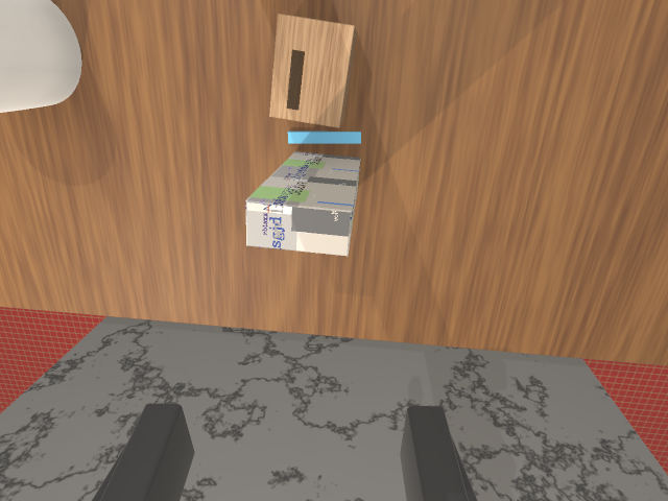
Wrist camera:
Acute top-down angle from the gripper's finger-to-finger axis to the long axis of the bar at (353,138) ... 1 deg
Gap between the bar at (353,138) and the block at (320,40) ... 0.8 centimetres
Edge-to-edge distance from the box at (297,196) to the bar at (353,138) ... 0.8 centimetres
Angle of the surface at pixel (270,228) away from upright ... 90 deg
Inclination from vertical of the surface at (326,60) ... 90 deg
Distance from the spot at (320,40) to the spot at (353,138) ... 8.5 centimetres
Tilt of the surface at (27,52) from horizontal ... 89 deg
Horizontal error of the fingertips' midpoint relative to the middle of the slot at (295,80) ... 9.4 centimetres
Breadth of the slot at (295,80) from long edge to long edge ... 0.9 centimetres
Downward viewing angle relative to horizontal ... 66 deg
